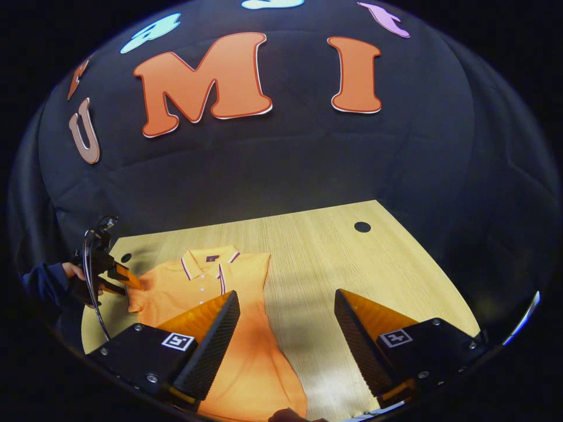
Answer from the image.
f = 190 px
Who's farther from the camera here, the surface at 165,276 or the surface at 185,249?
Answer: the surface at 185,249
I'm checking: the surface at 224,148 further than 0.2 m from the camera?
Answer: yes
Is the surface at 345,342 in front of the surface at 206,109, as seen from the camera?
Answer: yes
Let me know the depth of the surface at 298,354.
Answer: ~0.242 m
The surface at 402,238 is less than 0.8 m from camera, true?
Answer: yes
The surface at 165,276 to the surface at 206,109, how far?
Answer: ~0.502 m
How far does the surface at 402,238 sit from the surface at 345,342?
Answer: ~0.381 m
